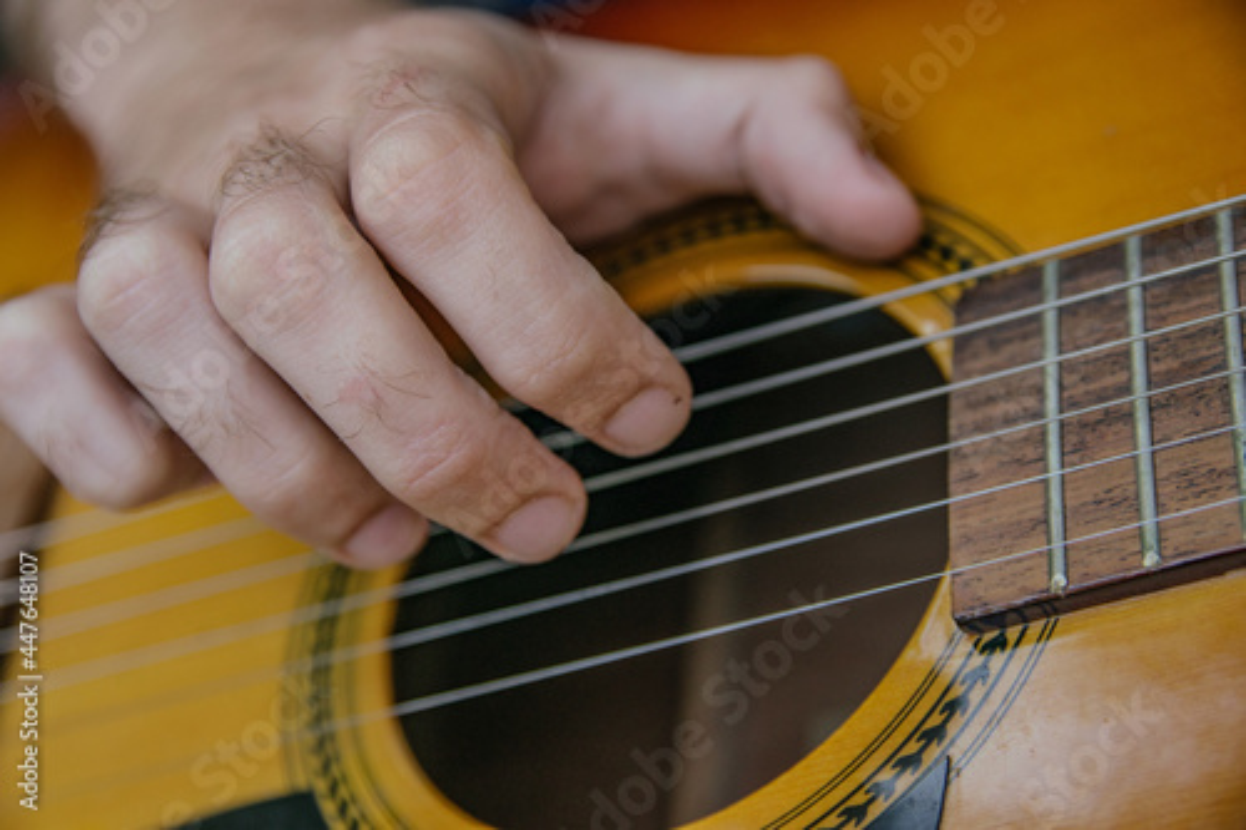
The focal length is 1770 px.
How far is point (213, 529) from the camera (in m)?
0.321
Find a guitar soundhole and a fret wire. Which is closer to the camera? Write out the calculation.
Guitar soundhole: pixel (723, 679), depth ≈ 28.1 cm
Fret wire: pixel (1142, 405), depth ≈ 24.1 cm
Comparison: 24.1 < 28.1
Answer: fret wire
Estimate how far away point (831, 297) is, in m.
0.288
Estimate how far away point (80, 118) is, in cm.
35.0
